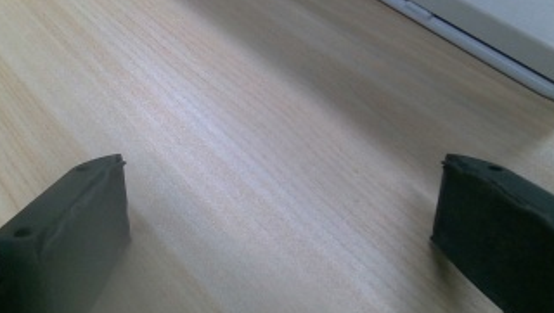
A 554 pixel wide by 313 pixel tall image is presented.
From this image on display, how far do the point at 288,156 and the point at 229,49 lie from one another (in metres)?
0.06

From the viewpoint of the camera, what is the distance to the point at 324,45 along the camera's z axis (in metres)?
0.17

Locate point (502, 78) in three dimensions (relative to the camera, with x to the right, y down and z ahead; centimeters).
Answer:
(9.6, -3.3, 16.7)

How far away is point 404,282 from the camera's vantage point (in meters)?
0.12

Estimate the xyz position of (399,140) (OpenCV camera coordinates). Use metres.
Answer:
(0.046, -0.006, 0.148)

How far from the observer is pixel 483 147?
0.15m

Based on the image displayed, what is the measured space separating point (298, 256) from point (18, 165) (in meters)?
0.10

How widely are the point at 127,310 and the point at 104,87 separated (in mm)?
87

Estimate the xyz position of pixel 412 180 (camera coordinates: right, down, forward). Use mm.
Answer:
(49, 9, 140)

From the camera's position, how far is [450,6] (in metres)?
0.17

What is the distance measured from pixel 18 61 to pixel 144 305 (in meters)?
0.12

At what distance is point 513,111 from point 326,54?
79mm

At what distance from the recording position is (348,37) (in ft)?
0.56

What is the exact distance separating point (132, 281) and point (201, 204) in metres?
0.03

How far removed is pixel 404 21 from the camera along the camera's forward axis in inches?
7.10

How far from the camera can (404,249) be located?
128mm

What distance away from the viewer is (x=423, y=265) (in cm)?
11.8

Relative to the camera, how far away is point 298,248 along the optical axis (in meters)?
0.12
